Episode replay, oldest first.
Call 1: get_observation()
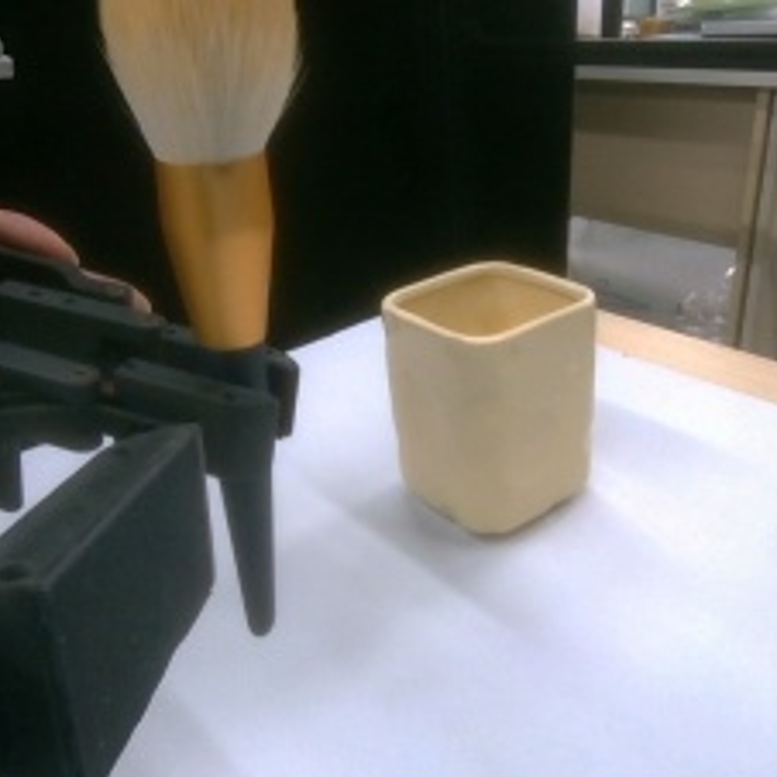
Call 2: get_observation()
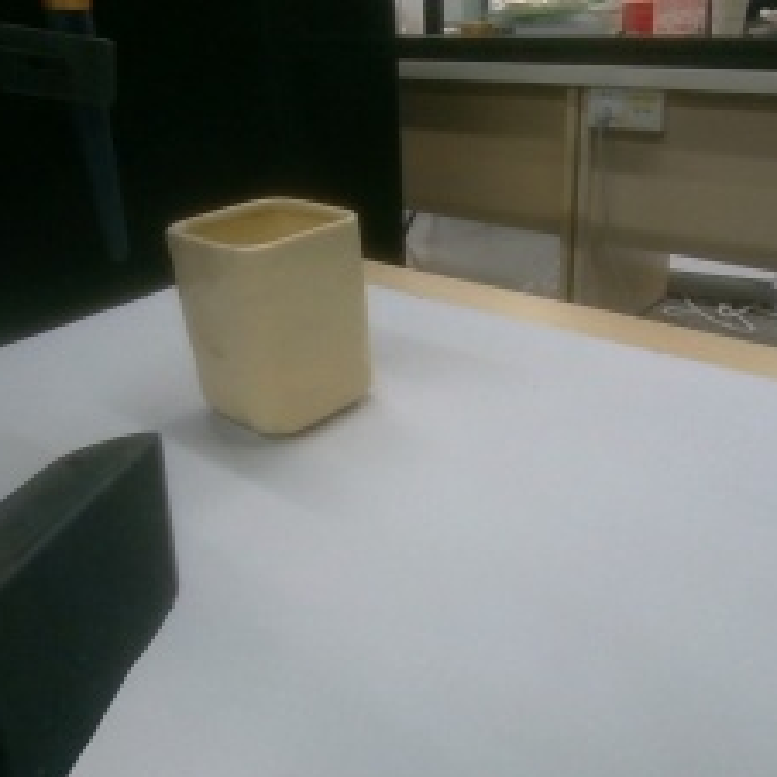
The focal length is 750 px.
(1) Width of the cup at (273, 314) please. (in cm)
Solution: 9.7
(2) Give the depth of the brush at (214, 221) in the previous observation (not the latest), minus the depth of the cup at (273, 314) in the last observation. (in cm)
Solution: -21.0
